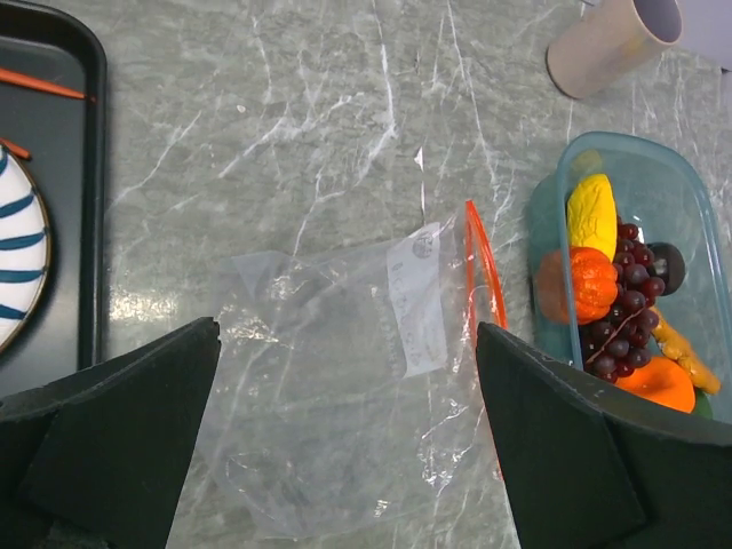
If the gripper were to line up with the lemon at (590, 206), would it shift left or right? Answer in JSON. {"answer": "right"}
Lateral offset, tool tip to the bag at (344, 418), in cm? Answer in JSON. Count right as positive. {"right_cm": -1.1}
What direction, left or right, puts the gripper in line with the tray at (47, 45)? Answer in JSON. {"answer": "left"}
